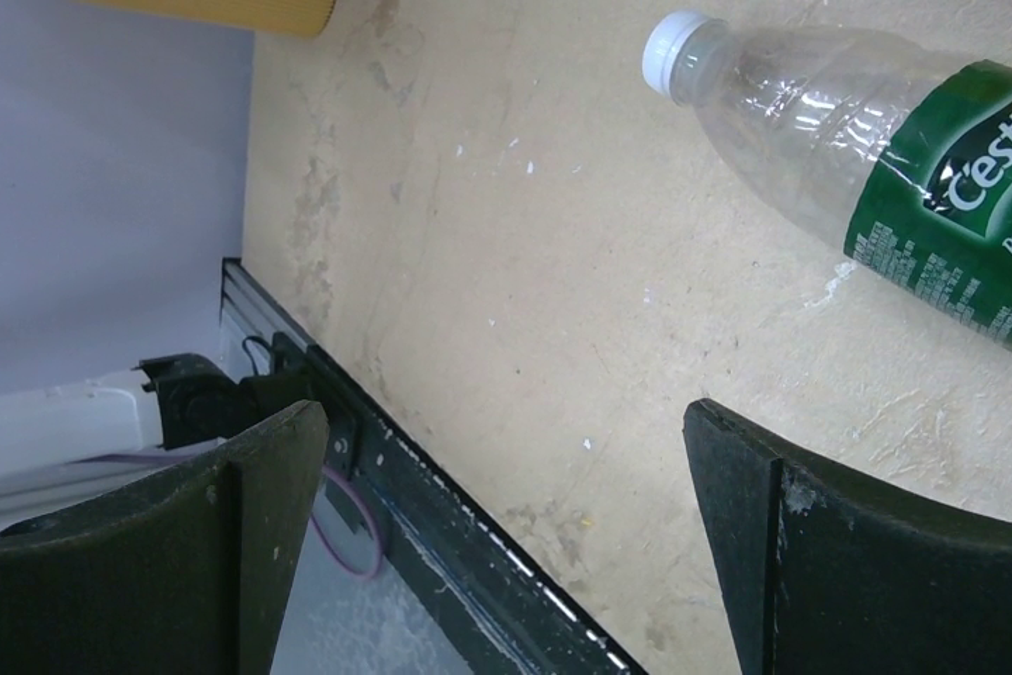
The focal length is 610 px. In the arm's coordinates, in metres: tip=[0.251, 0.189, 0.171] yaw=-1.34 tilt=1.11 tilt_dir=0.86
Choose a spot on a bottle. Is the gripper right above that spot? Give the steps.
Bottle: at (907, 146)
Where the gripper would land: (801, 362)
Error right in the picture ≈ 0.055 m
Error up in the picture ≈ 0.068 m
Picture right, in the arm's axes = (cos(yaw), sin(yaw)) = (cos(-1.34), sin(-1.34)) = (0.229, -0.973)
Picture up, in the arm's axes = (-sin(yaw), cos(yaw)) = (0.973, 0.229)
Move = error right · picture right + error up · picture up = 0.055 · (0.229, -0.973) + 0.068 · (0.973, 0.229) = (0.079, -0.038) m
Goal = tip + move = (0.251, 0.189) + (0.079, -0.038) = (0.330, 0.151) m
Length of the move = √(0.079² + (-0.038)²) = 0.088 m
Lined up (within 0.02 m)? 0.088 ≥ 0.02, so no
